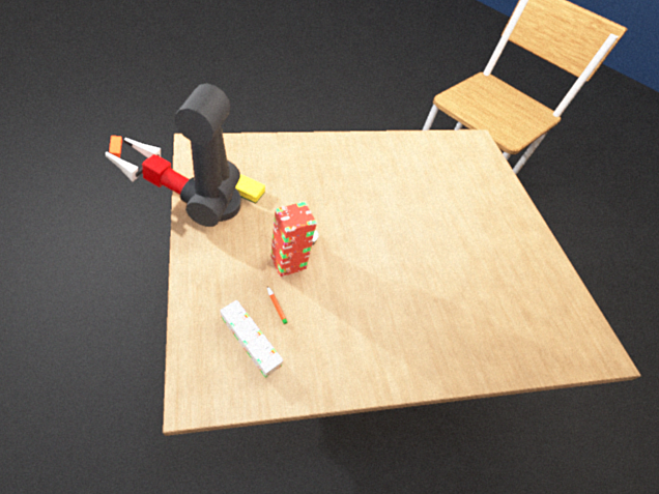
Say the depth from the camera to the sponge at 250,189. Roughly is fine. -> About 1157 mm
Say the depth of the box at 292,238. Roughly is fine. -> About 922 mm
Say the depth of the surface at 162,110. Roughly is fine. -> About 2260 mm
